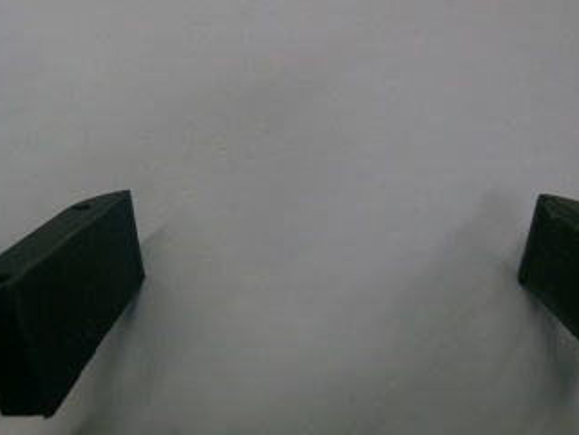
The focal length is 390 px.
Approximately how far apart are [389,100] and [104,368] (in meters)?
0.104

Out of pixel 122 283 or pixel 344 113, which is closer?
pixel 122 283

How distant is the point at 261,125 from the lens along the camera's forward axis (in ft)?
0.377

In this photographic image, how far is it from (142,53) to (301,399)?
112 millimetres

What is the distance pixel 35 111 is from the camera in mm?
118

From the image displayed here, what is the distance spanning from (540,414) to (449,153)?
0.068 m

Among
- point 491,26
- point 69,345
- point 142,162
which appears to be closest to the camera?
point 69,345

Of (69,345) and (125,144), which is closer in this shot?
(69,345)

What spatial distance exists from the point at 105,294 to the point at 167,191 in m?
0.039

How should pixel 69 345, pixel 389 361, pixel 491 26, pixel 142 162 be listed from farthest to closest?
1. pixel 491 26
2. pixel 142 162
3. pixel 389 361
4. pixel 69 345

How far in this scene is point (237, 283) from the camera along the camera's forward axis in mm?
96

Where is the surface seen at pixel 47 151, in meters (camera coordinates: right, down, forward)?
(-0.068, -0.019, 0.112)

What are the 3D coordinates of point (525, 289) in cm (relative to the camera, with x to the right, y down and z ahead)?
(5.9, 1.8, 9.4)

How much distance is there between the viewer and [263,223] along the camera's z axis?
0.336 ft

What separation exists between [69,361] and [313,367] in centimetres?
4.8

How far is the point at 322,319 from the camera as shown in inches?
3.64

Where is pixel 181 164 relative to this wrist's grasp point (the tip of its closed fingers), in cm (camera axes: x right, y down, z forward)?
(-3.9, -1.0, 0.3)

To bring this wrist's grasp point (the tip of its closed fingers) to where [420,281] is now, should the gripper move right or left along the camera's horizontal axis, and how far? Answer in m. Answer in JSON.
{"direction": "right", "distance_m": 0.023}

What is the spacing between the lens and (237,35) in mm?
129

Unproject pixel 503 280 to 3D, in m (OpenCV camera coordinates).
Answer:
(0.054, 0.016, 0.095)

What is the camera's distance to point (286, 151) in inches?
4.39

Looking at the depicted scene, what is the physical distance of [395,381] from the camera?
8.6 cm

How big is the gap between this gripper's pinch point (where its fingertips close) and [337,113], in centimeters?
2.8

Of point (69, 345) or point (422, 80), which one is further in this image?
point (422, 80)

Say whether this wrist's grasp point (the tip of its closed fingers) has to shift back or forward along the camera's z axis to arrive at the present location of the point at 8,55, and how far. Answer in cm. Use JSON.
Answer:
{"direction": "forward", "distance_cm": 2.0}

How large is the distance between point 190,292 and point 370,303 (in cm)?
4.3

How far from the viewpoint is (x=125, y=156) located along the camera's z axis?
0.365 ft
